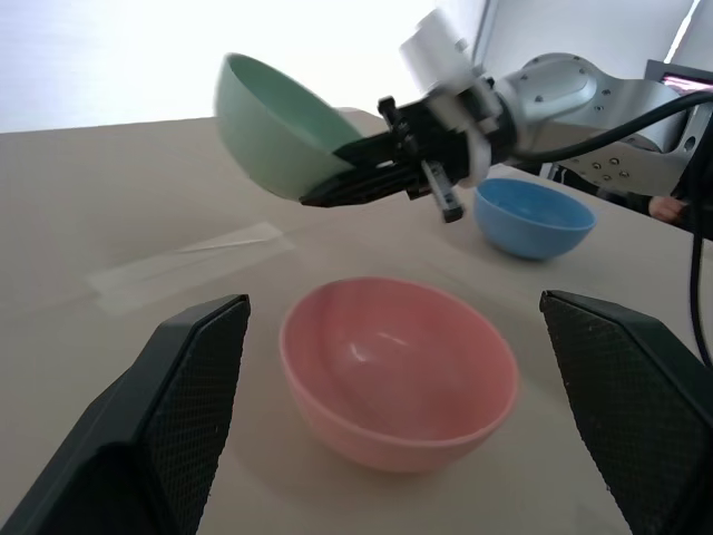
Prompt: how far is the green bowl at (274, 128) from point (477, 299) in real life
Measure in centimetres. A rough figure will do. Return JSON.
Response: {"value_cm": 23}

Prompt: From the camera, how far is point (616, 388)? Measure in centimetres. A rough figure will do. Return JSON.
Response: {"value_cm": 7}

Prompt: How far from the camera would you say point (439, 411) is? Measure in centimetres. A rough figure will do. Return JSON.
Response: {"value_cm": 27}

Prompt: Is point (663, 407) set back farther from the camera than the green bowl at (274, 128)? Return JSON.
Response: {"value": false}

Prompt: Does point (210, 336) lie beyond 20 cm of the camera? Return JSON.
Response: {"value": false}

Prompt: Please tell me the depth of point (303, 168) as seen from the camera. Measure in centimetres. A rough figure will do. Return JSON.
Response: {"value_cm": 28}

